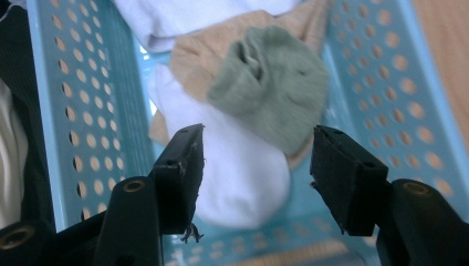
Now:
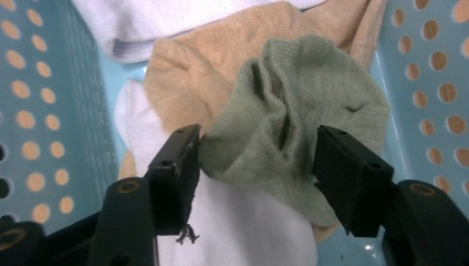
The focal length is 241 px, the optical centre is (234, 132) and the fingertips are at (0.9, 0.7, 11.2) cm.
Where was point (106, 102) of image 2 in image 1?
[141, 80]
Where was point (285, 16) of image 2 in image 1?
[263, 19]
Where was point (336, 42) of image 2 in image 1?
[297, 35]
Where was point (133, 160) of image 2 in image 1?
[162, 116]
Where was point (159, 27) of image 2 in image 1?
[179, 28]
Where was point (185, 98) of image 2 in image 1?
[197, 71]
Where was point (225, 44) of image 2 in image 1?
[223, 38]
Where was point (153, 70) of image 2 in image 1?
[175, 55]
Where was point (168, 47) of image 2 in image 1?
[186, 39]
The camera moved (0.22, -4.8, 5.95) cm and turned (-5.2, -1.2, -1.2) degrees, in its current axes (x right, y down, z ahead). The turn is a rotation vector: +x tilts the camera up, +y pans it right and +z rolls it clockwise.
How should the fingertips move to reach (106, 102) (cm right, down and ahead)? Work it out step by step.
Match in image 1: (141, 80)
Lens distortion: small
Without the rotation = (141, 80) rotated by (5.2, 1.2, 1.2) degrees = (146, 55)
Disparity in y = 55 − 102 = -47 px
Pixels from centre = 55 − 132 = -77 px
Depth = (focal length × move down − pixels from centre × move ahead) ÷ disparity = (241 × (-4.8) − (-77) × 5.95) ÷ (-47) = (-1156.8 − (-458.15)) ÷ (-47) = -698.65 ÷ (-47) = 14.9 cm
Right of the camera = (x − centre x) × depth ÷ focal length = (106 − 234) × 14.9 ÷ 241 = -7.9 cm
Down from the camera = (y − centre y) × depth ÷ focal length = (102 − 132) × 14.9 ÷ 241 = -1.9 cm
Offset = (right, down, depth) − fingertips = (-7.9, -1.9, 14.9) − (0.9, 0.7, 11.2) = (-8.8, -2.6, 3.7) cm
Between the fingers? no
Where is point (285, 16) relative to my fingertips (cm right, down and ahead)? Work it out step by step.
Match in image 1: (263, 19)
Lens distortion: small
Without the rotation = (263, 19) rotated by (5.2, 1.2, 1.2) degrees = (272, -9)
Disparity in y = -9 − 16 = -25 px
Pixels from centre = -9 − 132 = -141 px
Depth = (focal length × move down − pixels from centre × move ahead) ÷ disparity = (241 × (-4.8) − (-141) × 5.95) ÷ (-25) = (-1156.8 − (-838.95)) ÷ (-25) = -317.85 ÷ (-25) = 12.7 cm
Right of the camera = (x − centre x) × depth ÷ focal length = (285 − 234) × 12.7 ÷ 241 = 2.7 cm
Down from the camera = (y − centre y) × depth ÷ focal length = (16 − 132) × 12.7 ÷ 241 = -6.1 cm
Offset = (right, down, depth) − fingertips = (2.7, -6.1, 12.7) − (0.9, 0.7, 11.2) = (1.8, -6.8, 1.5) cm
Between the fingers? no
